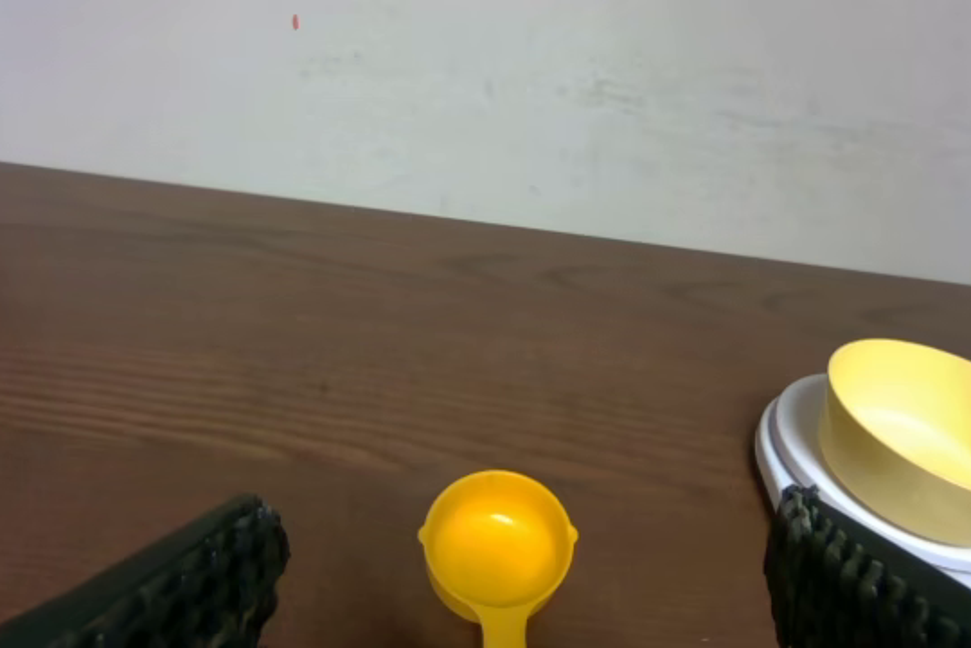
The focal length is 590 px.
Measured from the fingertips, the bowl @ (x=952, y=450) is 329 mm away.
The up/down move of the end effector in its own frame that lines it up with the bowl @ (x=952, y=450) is 132 mm down.
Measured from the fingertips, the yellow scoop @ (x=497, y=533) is 189 mm away.
